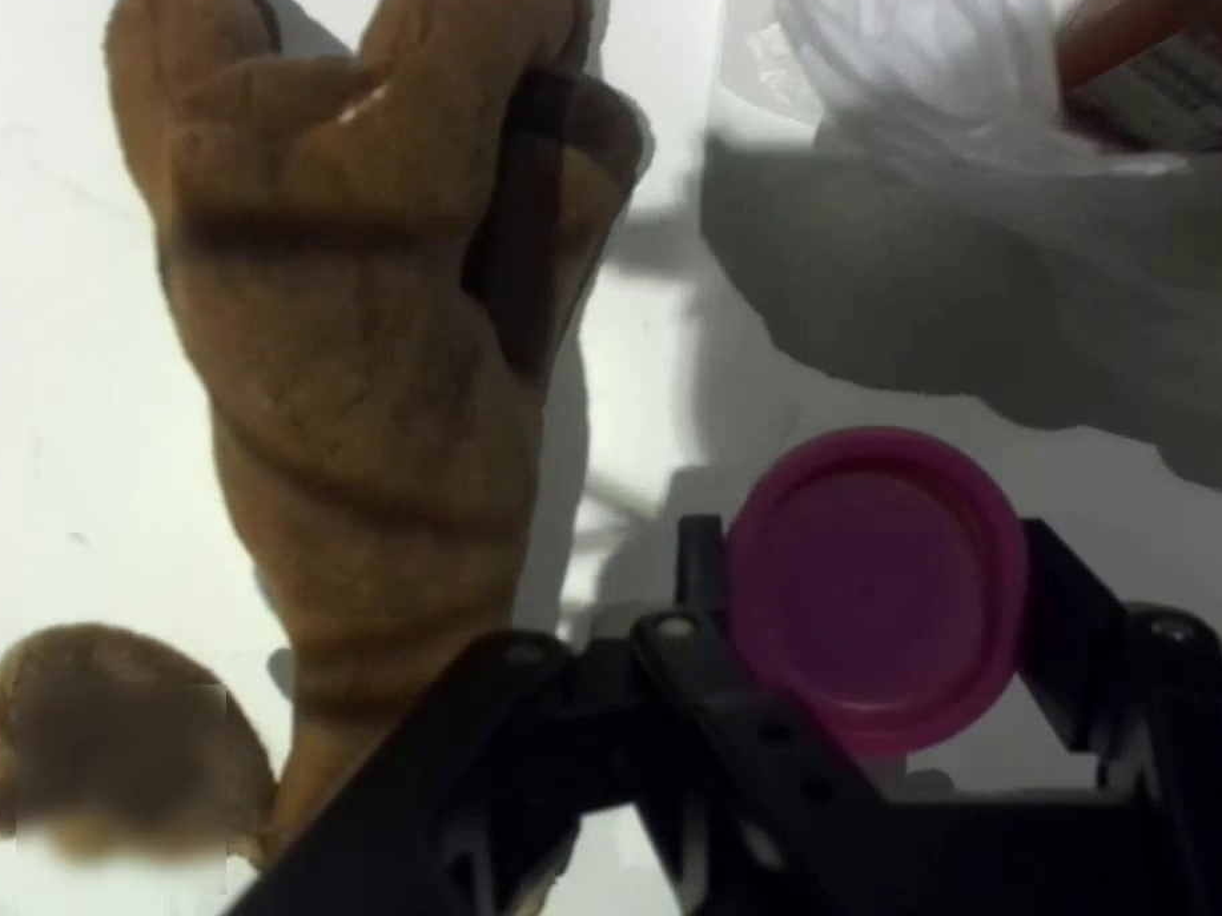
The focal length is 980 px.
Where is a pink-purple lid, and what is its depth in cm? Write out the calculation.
Pixel: (876, 597)
Edge pixels: (762, 478), (1005, 687)
Span in the image = sqrt((1005 - 762)^2 + (687 - 478)^2) = 321 px
Real span ≈ 4.9 cm
Distance = focal length * real span / span in the image = 980 * 4.9 / 321 = 15.0 cm
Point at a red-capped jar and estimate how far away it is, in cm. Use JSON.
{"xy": [1214, 64], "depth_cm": 16.4}
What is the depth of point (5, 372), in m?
0.227
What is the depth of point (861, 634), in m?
0.154
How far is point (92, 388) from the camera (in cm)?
22.8
